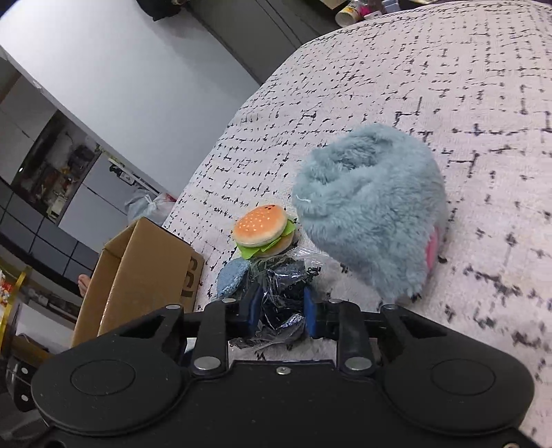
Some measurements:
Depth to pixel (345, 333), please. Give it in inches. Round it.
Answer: About 3 inches.
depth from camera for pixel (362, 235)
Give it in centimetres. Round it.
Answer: About 10 centimetres.
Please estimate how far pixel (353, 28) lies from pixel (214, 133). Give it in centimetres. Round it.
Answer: About 113 centimetres.
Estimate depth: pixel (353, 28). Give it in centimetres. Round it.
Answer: About 41 centimetres.
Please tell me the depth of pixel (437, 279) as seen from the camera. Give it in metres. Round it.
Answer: About 0.11 metres.
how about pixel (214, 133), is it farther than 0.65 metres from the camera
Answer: Yes.
